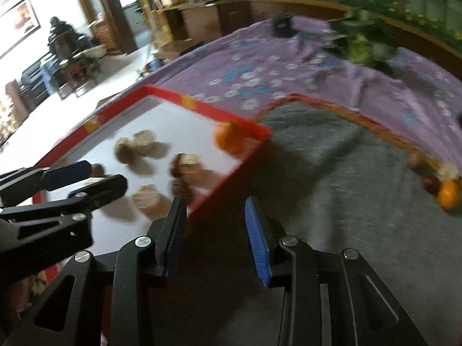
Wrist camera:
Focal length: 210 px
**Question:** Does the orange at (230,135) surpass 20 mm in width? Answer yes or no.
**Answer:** yes

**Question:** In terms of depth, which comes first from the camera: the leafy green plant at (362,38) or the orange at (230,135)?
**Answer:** That would be the orange.

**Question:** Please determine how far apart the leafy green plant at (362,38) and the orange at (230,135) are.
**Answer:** Best guess: 338 mm.

